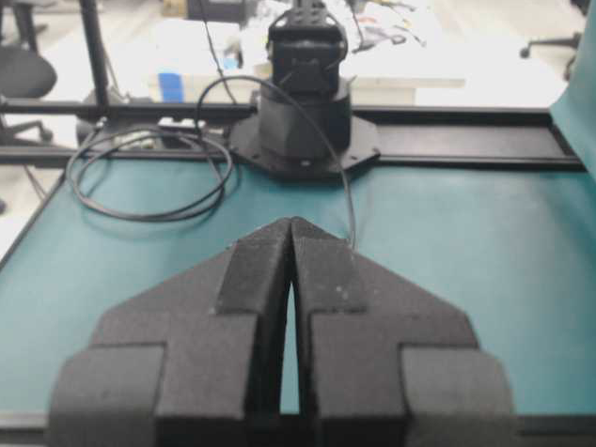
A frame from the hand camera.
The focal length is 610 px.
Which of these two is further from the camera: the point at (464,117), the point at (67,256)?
point at (464,117)

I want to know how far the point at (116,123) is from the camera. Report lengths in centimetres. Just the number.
76.7

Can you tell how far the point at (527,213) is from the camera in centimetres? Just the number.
60.5

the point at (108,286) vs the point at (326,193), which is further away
point at (326,193)

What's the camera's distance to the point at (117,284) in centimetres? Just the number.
50.2

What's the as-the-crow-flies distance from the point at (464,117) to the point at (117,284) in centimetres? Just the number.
47.1

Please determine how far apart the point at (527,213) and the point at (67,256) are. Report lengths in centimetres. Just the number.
43.6

